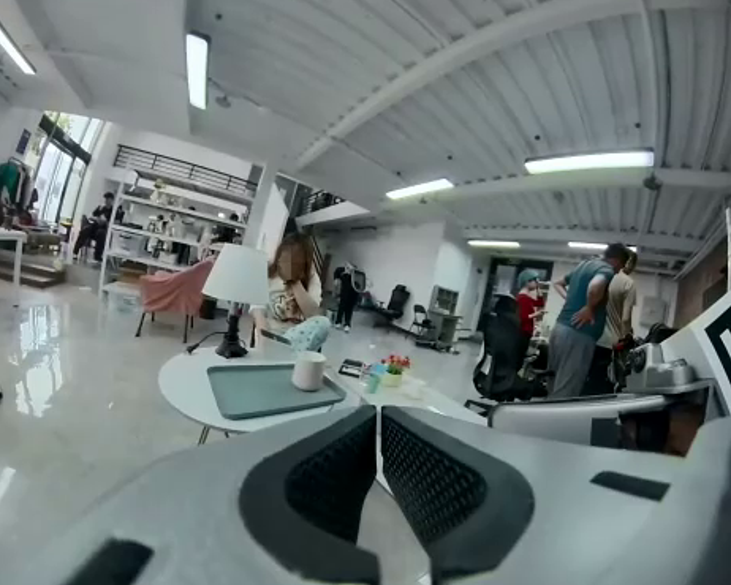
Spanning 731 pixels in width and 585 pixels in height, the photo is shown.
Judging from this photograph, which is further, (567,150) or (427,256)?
(427,256)

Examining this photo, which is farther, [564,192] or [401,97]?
[564,192]

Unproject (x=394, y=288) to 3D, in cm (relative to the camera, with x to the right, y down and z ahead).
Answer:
(69.6, -9.4, 565.3)

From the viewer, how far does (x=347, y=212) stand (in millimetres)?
5581

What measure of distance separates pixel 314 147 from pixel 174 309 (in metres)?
2.85

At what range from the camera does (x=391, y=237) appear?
19.367 feet

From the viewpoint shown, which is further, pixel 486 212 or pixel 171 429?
pixel 486 212

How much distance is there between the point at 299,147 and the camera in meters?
3.43

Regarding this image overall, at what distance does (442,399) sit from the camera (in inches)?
50.03

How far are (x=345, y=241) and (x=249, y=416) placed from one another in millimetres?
6303

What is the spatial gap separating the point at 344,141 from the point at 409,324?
3.87 metres

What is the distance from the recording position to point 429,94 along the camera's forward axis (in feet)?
6.04

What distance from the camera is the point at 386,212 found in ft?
17.59

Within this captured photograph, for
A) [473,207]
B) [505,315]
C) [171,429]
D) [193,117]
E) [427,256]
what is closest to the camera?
[171,429]

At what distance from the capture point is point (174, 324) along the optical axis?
2.44 meters

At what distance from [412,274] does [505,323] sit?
3.77 metres

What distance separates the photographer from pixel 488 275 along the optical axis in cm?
532.6

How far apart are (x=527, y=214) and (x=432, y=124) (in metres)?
2.63

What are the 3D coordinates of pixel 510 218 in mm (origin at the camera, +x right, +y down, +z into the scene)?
(2833, -1455, 4129)

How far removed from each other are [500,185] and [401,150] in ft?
4.90

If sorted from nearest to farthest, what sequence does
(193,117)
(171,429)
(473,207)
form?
1. (171,429)
2. (193,117)
3. (473,207)

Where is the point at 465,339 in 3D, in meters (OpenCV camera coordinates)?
(2.396, 1.125, 5.381)

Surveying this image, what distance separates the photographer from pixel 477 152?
2541 mm
